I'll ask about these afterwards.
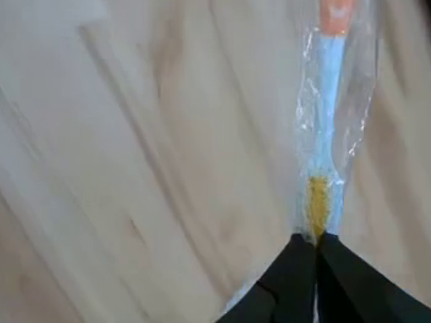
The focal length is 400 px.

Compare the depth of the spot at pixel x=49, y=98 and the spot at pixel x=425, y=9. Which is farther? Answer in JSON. {"estimate": "spot at pixel x=425, y=9"}
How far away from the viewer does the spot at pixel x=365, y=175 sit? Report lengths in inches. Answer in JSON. {"estimate_in": 11.5}
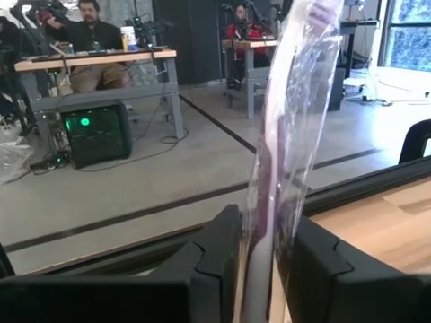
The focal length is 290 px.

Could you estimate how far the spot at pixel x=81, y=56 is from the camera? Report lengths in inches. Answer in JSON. {"estimate_in": 98.9}
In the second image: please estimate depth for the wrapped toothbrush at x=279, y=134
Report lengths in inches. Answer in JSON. {"estimate_in": 3.3}
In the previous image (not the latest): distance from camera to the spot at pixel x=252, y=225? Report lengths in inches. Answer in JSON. {"estimate_in": 10.6}
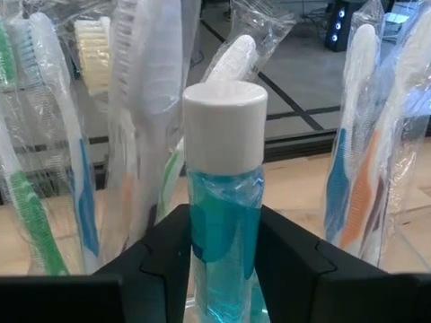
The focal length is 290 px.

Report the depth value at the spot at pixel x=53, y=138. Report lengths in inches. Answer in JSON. {"estimate_in": 4.5}
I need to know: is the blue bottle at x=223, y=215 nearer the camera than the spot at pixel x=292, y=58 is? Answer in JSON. {"estimate": true}
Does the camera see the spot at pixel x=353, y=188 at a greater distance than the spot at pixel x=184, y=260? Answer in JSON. {"estimate": true}
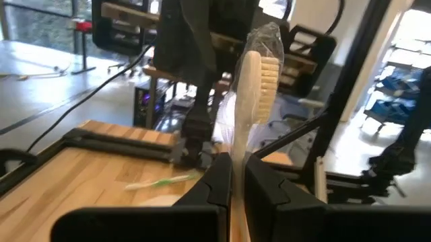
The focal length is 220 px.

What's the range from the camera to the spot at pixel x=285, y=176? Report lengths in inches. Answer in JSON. {"estimate_in": 26.5}
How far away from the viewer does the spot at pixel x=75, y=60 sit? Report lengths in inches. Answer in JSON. {"estimate_in": 162.7}
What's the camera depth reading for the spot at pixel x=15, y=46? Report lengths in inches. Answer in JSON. {"estimate_in": 162.7}
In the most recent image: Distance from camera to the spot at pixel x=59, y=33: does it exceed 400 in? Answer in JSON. {"estimate": false}
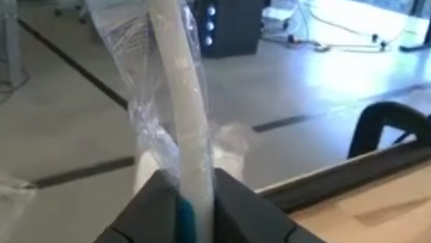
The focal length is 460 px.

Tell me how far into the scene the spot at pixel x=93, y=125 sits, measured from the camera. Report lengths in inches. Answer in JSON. {"estimate_in": 96.7}
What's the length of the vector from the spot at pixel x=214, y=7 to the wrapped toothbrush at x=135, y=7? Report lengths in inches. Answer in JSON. {"estimate_in": 138.3}
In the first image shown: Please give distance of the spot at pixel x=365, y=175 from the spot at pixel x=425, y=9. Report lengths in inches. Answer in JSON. {"estimate_in": 5.6}
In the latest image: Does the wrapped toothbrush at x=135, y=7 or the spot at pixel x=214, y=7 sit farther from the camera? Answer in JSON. {"estimate": "spot at pixel x=214, y=7"}
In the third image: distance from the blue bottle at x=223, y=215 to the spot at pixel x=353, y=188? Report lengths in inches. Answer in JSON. {"estimate_in": 3.6}
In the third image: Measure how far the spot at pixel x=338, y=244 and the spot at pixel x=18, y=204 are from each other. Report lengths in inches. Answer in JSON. {"estimate_in": 5.8}
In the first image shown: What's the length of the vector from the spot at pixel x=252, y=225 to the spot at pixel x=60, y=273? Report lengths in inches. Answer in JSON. {"estimate_in": 4.7}
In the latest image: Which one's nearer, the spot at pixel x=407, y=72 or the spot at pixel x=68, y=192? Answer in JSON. {"estimate": "spot at pixel x=68, y=192"}
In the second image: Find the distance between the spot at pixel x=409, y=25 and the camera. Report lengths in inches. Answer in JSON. {"estimate_in": 167.6}
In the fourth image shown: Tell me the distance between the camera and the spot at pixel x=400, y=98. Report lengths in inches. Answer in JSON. {"estimate_in": 139.1}
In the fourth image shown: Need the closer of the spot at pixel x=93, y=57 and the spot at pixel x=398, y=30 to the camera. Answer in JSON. {"estimate": "spot at pixel x=398, y=30"}
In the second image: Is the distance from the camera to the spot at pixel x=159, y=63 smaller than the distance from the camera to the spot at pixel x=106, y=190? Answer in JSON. {"estimate": false}
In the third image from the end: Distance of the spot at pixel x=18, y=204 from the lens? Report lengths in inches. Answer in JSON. {"estimate_in": 4.3}
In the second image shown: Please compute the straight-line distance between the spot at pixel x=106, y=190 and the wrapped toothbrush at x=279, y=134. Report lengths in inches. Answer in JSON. {"estimate_in": 89.6}
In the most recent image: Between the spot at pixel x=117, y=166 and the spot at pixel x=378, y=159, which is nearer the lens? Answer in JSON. {"estimate": "spot at pixel x=378, y=159"}
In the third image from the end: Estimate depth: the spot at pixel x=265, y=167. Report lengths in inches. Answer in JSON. {"estimate_in": 12.4}
